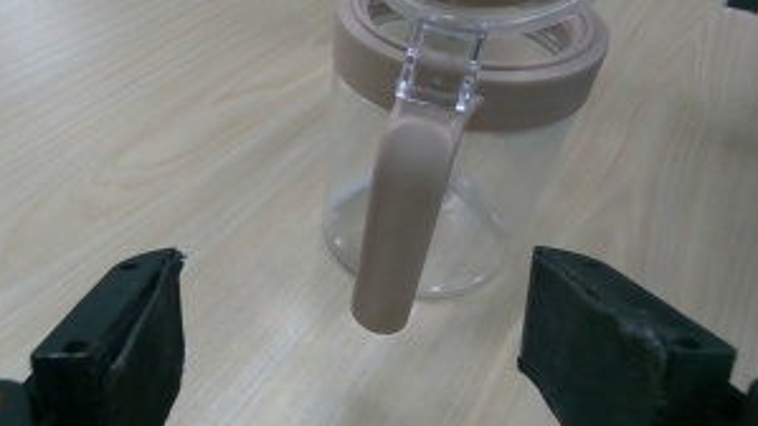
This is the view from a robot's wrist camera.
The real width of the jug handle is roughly 1.7 cm.
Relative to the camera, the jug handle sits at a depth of 12.9 cm.
